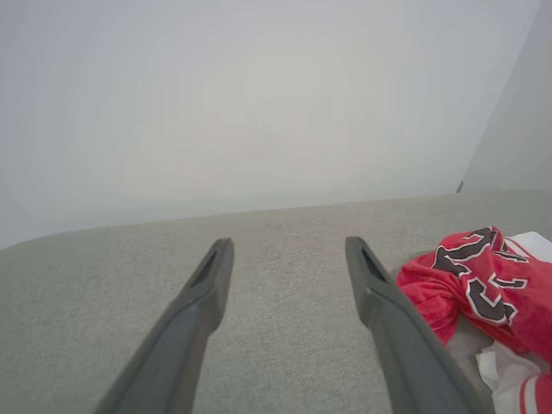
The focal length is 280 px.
Q: Depth estimate for the point at 499,53, please.
A: 21.7 in
Q: What's the depth to the point at 416,108?
A: 22.8 in
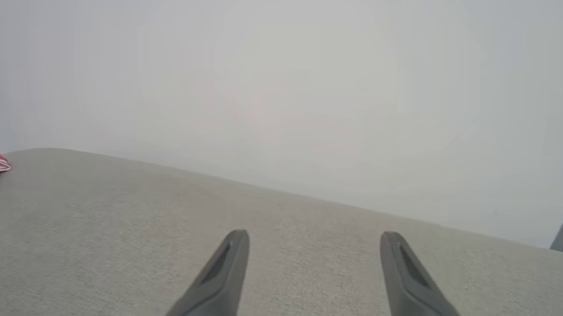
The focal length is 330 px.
Q: Depth estimate for the point at 546,109, please.
A: 17.6 in
Q: What's the depth to the point at 416,306?
A: 2.9 in
